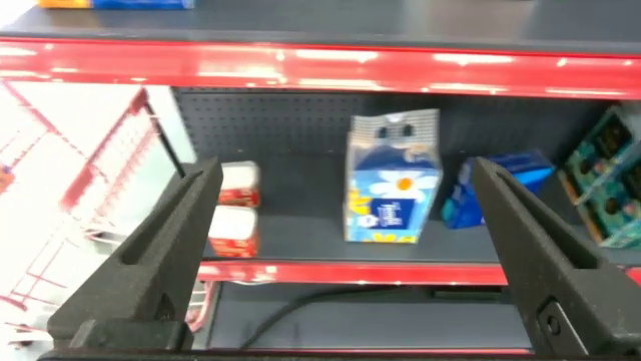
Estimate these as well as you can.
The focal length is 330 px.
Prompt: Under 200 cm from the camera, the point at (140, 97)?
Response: Yes

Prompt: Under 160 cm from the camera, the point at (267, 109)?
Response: Yes

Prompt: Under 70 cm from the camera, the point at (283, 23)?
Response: Yes

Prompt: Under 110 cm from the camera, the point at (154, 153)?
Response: No

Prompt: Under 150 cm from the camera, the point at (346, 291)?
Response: Yes

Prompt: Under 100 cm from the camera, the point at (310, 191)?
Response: Yes

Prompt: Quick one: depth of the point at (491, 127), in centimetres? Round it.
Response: About 77 cm

